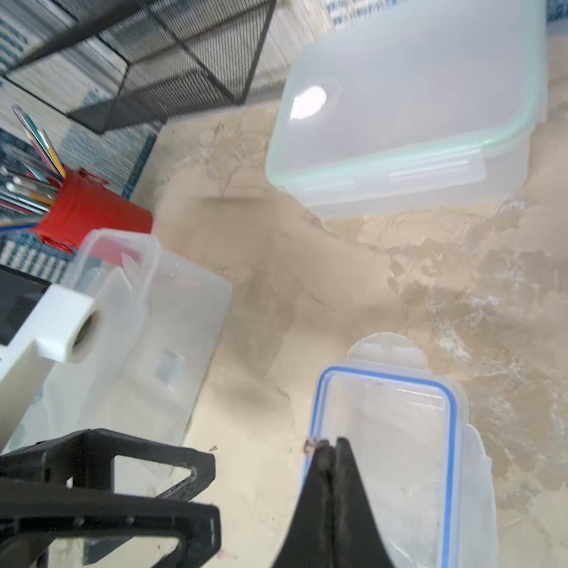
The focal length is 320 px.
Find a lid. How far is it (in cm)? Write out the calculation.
Pixel: (421, 85)
Opposite edges: (278, 112), (544, 57)
Span in the image = √((544 - 278)² + (112 - 57)²) = 272 px
True span ≈ 19.0 cm
Distance from the camera = focal length · true span / span in the image = 320 · 19.0 / 272 = 22.4 cm
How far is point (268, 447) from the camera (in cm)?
26.9
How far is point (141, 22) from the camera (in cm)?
43.8
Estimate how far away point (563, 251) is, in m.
0.205
